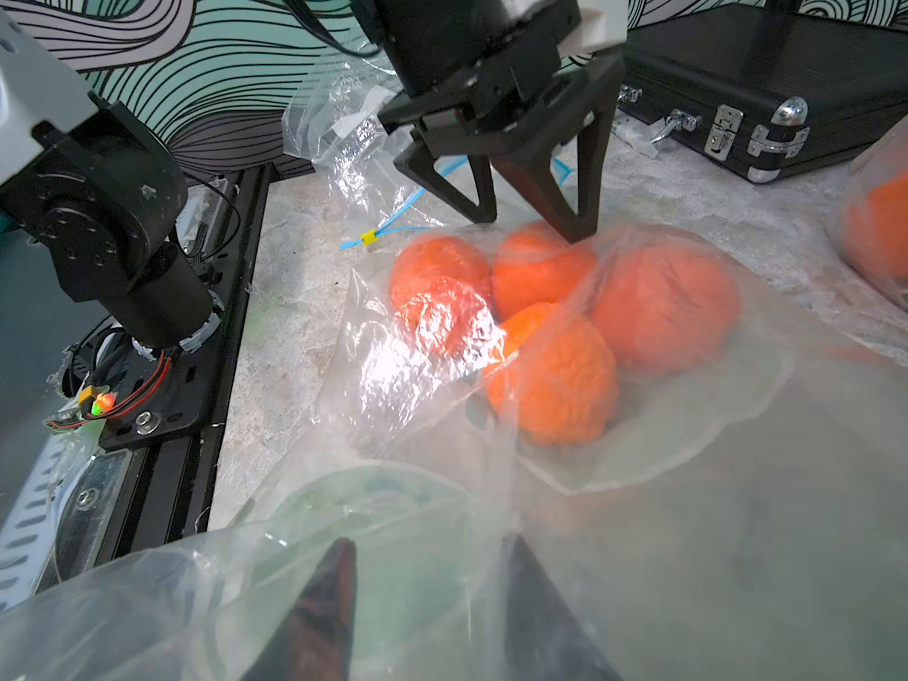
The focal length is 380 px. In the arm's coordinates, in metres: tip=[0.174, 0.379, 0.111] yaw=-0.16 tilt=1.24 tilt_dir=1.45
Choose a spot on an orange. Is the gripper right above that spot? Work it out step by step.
Orange: pixel (542, 265)
Going straight down, the gripper lands at: (447, 638)
Error right in the image ~ 0.066 m
Error up in the image ~ 0.150 m
Image right, in the arm's axes = (cos(yaw), sin(yaw)) = (cos(-0.16), sin(-0.16)) = (0.987, -0.159)
Image up, in the arm's axes = (-sin(yaw), cos(yaw)) = (0.159, 0.987)
Move = error right * image right + error up * image up = 0.066 * (0.987, -0.159) + 0.150 * (0.159, 0.987) = (0.089, 0.138) m
New position = tip + move = (0.174, 0.379) + (0.089, 0.138) = (0.263, 0.517) m
Distance to move = sqrt(0.089**2 + 0.138**2) = 0.164 m
Lined up (within 0.02 m)? 0.164 >= 0.02, so no
